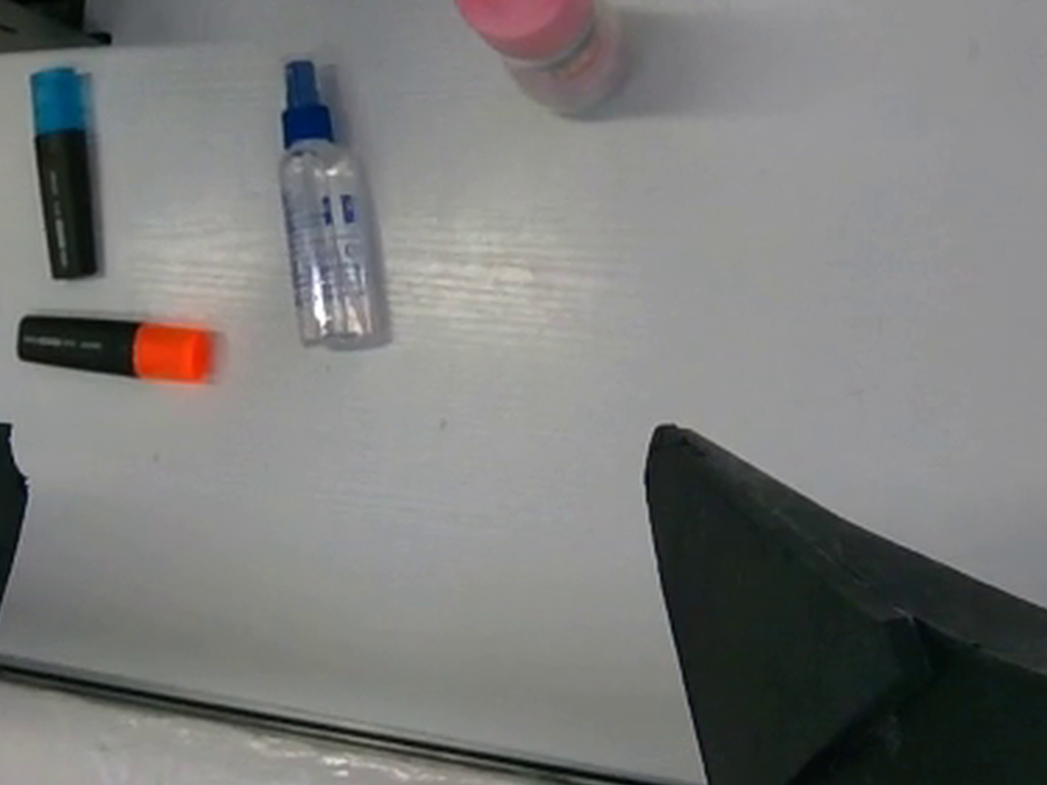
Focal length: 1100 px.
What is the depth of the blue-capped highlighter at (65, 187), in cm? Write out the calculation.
True size ≈ 10.4 cm
Edges: (58, 67), (71, 276)
Apparent size = √((71 − 58)² + (276 − 67)²) = 209 px
Depth = focal length × true size / apparent size = 1100 × 10.4 / 209 = 54.7 cm
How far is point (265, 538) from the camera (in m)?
0.509
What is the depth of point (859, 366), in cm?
42.3
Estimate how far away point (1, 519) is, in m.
0.143
